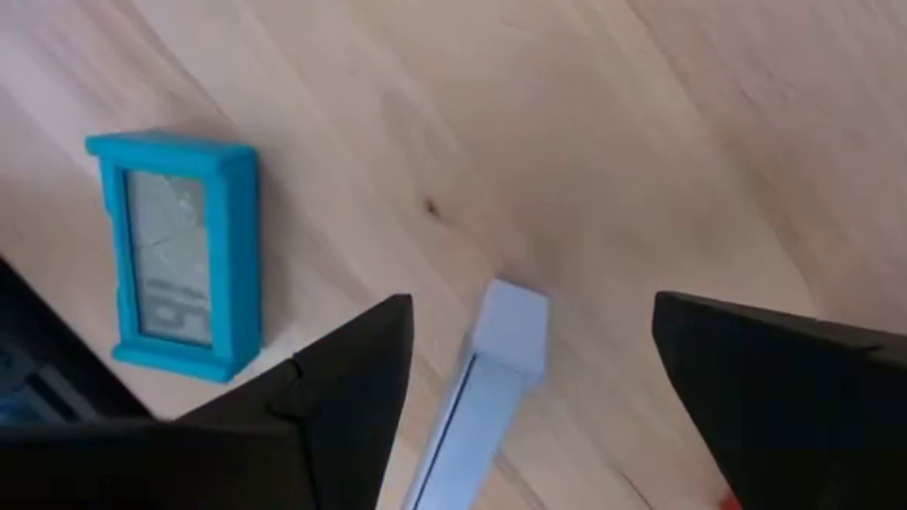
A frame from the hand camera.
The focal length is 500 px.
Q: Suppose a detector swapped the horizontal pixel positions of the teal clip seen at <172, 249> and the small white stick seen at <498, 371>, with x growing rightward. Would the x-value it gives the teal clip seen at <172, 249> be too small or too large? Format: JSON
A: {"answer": "too large"}
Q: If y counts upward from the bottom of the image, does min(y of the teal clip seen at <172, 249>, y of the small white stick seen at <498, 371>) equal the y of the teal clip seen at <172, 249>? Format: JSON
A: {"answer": "no"}
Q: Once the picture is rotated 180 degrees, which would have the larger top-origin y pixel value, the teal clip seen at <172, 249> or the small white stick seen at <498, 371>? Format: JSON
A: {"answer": "the teal clip"}
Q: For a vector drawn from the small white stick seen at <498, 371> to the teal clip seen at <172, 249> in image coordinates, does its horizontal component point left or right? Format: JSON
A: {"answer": "left"}
